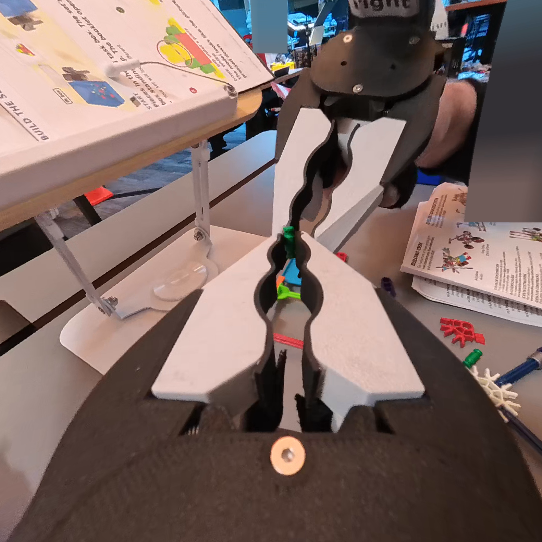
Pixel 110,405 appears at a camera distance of 6.4 cm.
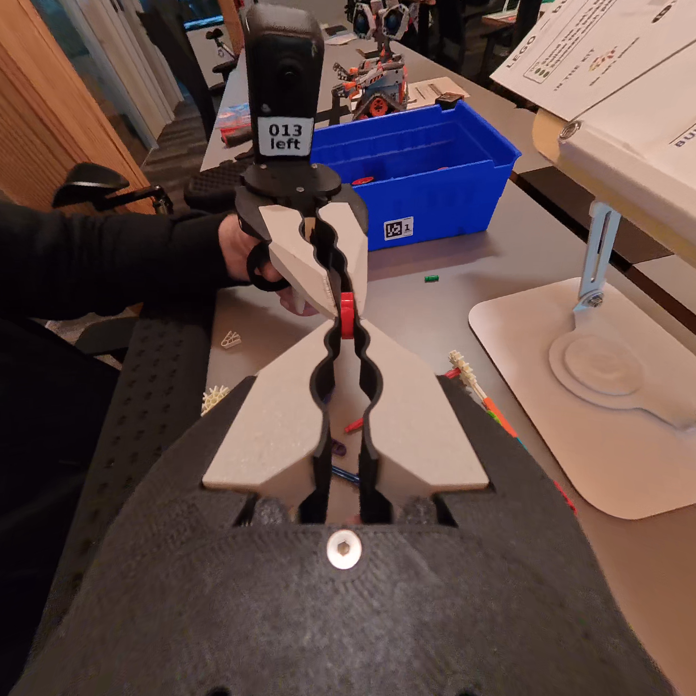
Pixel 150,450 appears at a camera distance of 27.1 cm.
